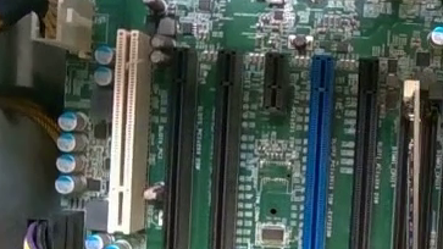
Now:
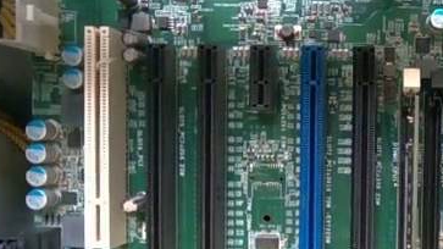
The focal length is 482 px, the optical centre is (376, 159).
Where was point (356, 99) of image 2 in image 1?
[360, 106]
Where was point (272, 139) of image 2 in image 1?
[282, 139]
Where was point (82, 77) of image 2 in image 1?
[112, 75]
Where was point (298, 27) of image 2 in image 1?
[310, 38]
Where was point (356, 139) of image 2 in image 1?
[359, 142]
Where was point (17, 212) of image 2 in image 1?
[45, 196]
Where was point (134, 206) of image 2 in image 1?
[154, 195]
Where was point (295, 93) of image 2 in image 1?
[305, 98]
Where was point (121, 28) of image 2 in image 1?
[149, 32]
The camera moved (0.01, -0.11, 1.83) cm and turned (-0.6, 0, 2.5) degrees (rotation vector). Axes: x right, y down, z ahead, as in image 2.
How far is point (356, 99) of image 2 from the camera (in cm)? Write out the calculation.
Same point in image 1: (360, 106)
Lens distortion: small
With the camera's turn undone = (360, 106) rotated by (0.6, 0, -2.5) degrees = (358, 102)
Disparity in y = 102 - 99 = 3 px, too small to triangulate
Depth by eye ~ 19.1 cm
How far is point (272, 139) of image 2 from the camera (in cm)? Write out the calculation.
Same point in image 1: (282, 139)
Lens distortion: small
With the camera's turn undone = (282, 139) rotated by (0.6, 0, -2.5) degrees = (281, 138)
Disparity in x = 281 - 272 = 9 px, too small to triangulate
Depth by eye ~ 19.9 cm
